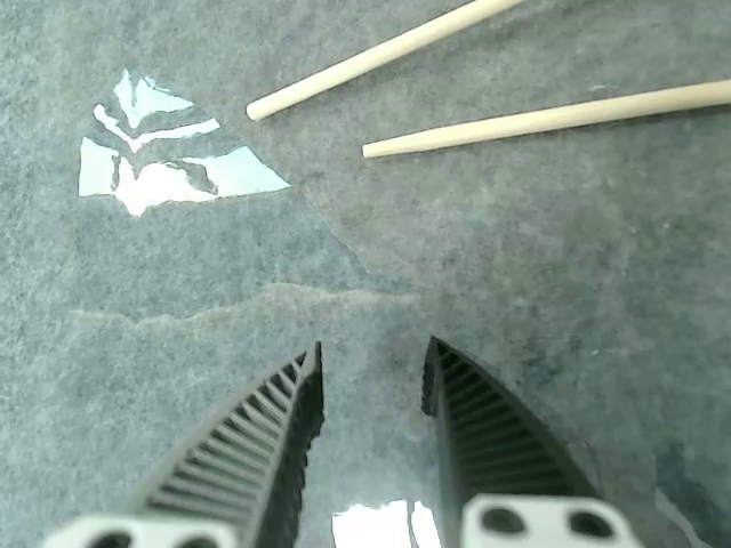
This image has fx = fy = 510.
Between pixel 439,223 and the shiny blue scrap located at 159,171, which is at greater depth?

The shiny blue scrap located at 159,171

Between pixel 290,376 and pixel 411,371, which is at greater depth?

Pixel 411,371

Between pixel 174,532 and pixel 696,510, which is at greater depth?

Pixel 696,510

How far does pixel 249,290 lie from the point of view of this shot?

Approximately 16.6 cm

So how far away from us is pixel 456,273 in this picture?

Approximately 14.6 cm

